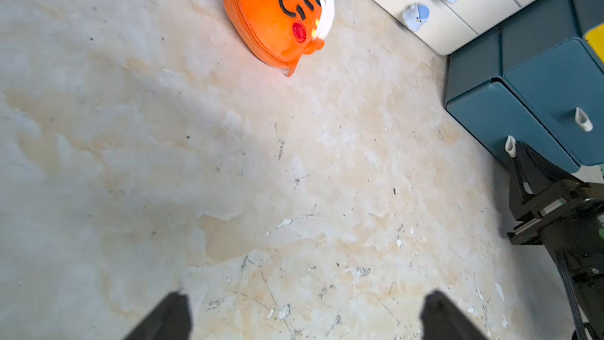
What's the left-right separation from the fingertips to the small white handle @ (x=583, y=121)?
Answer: Right by 30.9 centimetres
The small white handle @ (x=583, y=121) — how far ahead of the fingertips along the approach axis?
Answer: Approximately 25.5 centimetres
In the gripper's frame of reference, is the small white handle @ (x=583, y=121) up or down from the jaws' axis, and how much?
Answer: Down by 6.3 centimetres
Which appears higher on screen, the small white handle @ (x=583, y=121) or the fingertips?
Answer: The small white handle @ (x=583, y=121)
